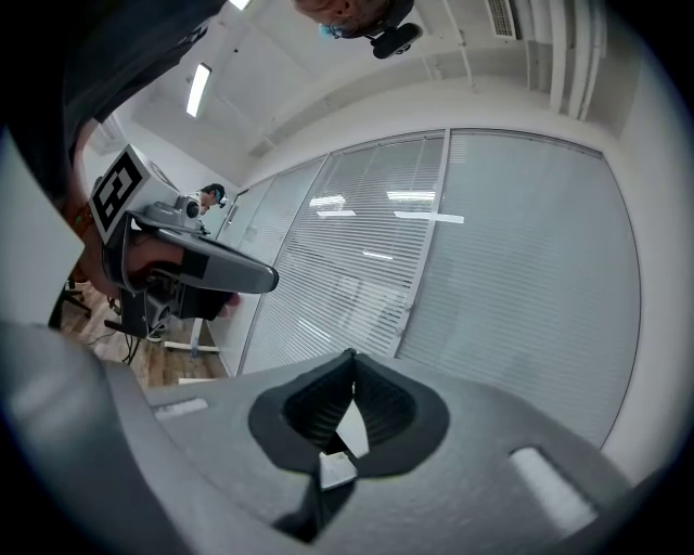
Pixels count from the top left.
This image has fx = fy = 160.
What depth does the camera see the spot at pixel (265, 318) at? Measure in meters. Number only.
1.212

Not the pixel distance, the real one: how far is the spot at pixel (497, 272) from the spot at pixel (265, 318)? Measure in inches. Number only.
58.3

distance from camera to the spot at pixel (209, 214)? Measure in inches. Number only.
113.7

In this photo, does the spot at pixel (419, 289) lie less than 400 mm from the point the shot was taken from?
nope

